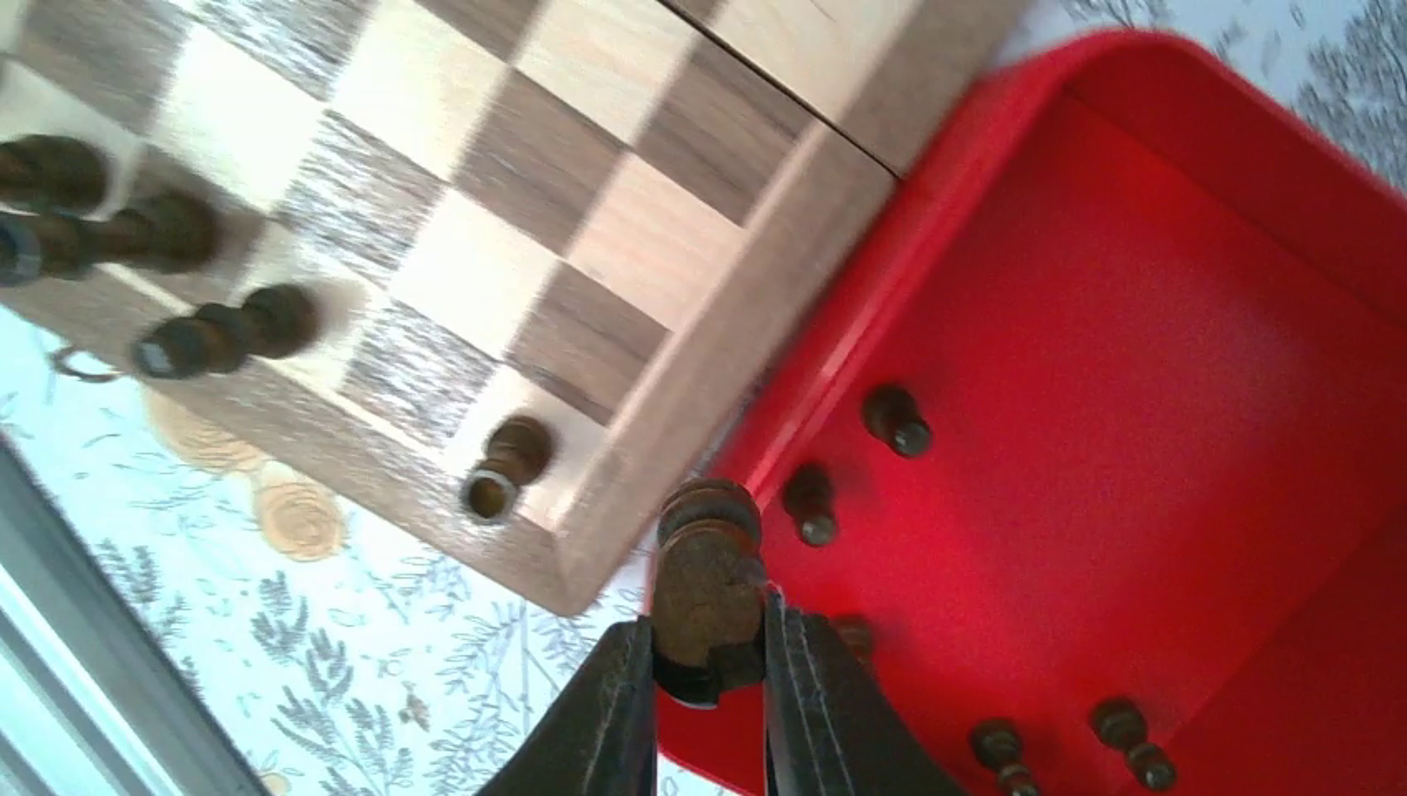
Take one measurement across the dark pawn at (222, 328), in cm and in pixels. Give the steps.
Real size ≈ 1.4 cm
Edges: (215, 303), (234, 370)
Apparent size = √((234 − 215)² + (370 − 303)²) = 70 px
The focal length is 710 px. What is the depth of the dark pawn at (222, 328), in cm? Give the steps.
Distance = focal length × real size / apparent size = 710 × 1.4 / 70 = 14.2 cm
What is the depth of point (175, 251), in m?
0.156
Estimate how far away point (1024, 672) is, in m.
0.226
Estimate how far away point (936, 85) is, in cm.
15.5
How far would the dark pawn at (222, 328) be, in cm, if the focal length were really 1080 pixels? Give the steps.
Distance = focal length × real size / apparent size = 1080 × 1.4 / 70 = 21.6 cm
